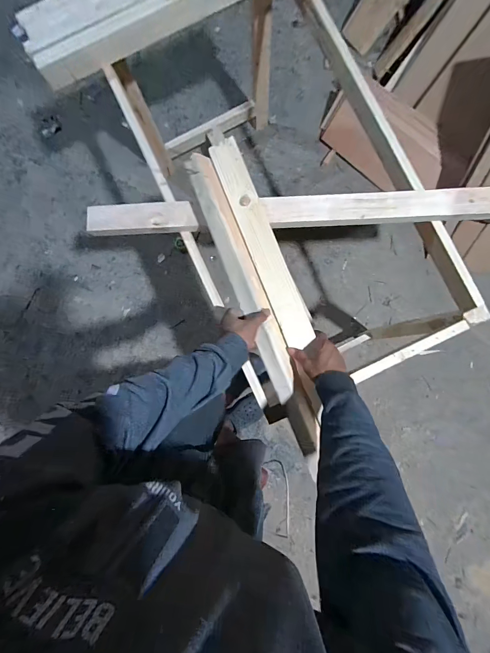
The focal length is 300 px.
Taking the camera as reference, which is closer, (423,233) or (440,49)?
(423,233)

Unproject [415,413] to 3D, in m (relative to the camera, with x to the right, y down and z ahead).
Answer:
(0.782, 0.400, 1.394)

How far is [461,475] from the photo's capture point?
4.487 feet

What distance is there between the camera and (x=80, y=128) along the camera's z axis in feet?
5.04

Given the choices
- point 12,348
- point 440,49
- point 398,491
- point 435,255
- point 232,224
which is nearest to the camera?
point 398,491

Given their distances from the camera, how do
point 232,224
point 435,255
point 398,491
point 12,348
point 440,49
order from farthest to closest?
point 12,348 → point 440,49 → point 435,255 → point 232,224 → point 398,491

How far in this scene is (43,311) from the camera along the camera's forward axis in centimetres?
146.3

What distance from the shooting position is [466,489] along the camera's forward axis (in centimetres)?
135.8

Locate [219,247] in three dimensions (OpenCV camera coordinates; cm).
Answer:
(-5.3, -16.3, 63.0)

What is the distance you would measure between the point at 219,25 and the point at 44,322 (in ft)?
5.45

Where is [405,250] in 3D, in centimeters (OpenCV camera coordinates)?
(74.7, -35.3, 141.0)

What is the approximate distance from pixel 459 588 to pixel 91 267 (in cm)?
218.5

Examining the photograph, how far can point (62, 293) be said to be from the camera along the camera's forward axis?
4.814ft

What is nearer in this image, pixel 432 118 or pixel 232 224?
pixel 232 224

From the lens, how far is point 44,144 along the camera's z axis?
1517 mm

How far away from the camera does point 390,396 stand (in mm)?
1382

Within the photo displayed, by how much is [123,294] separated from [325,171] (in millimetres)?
1161

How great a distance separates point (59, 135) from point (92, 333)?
100.7 cm

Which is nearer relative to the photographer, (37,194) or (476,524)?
(476,524)

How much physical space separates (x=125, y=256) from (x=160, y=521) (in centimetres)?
147.4

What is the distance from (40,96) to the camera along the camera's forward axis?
1.65 meters

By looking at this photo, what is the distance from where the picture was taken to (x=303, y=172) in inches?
58.37

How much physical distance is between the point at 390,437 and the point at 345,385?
1.03 m
